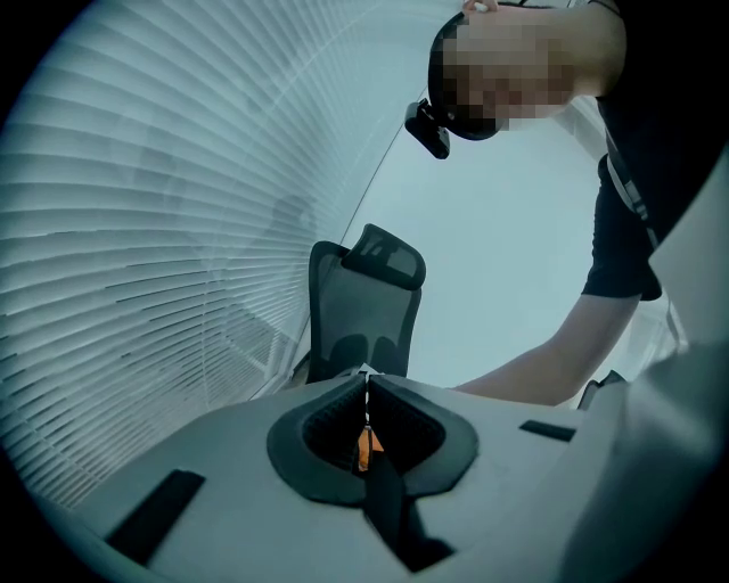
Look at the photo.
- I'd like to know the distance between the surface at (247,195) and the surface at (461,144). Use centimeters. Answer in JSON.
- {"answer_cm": 98.8}
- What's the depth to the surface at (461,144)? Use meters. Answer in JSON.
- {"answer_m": 0.644}
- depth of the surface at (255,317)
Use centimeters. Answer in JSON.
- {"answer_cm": 43.9}
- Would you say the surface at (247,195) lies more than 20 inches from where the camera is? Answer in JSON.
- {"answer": false}
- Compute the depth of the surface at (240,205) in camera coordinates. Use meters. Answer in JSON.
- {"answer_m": 0.235}
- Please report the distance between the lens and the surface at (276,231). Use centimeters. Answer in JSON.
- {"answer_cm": 35.9}
